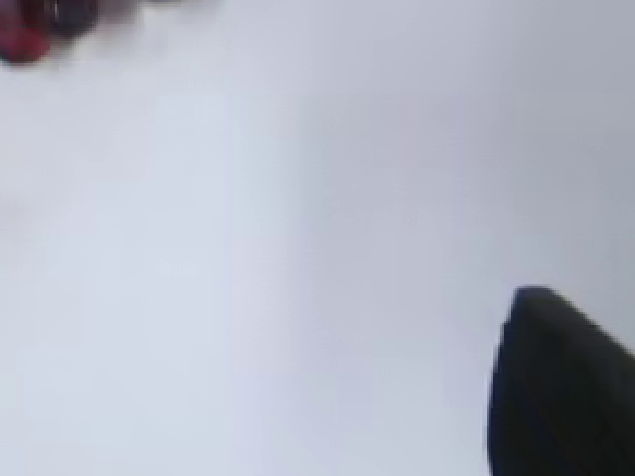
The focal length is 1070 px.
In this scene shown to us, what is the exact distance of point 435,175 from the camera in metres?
0.32

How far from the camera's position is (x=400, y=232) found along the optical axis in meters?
0.32

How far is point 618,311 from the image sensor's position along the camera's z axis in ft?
1.10

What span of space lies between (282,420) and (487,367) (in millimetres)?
65

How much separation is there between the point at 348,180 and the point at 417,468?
98 millimetres

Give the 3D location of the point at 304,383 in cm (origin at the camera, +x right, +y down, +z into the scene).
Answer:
(-0.4, 4.5, 33.5)

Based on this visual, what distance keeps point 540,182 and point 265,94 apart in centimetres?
8.5

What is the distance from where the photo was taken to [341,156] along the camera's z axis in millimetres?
312

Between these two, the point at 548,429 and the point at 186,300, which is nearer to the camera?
the point at 548,429

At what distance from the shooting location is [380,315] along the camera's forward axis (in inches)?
12.97

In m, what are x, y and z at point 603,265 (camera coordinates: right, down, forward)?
(0.085, 0.008, 0.330)

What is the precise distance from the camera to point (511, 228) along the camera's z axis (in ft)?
1.06

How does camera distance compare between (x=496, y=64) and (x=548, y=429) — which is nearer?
(x=548, y=429)

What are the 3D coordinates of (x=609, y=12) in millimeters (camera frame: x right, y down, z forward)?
(82, -64, 305)

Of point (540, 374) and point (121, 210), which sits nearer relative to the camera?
point (540, 374)

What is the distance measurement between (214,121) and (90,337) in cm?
7.7

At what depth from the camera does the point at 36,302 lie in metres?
0.32

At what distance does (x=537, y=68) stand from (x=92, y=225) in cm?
13.6

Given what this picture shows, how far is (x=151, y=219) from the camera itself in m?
0.31

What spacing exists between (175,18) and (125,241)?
0.07m

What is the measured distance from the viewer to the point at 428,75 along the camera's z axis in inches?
12.05
